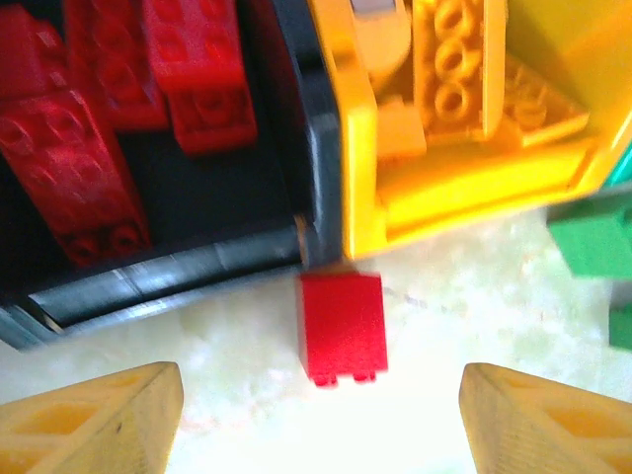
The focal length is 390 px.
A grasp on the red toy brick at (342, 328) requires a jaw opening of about three centimetres.
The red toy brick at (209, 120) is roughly three centimetres across.
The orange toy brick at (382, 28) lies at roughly sixteen centimetres from the camera.
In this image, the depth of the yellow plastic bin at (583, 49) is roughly fifteen centimetres.
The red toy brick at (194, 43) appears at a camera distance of fourteen centimetres.
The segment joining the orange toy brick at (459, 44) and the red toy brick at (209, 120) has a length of ten centimetres.
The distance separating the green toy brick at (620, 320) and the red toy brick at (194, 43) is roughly twenty-four centimetres.
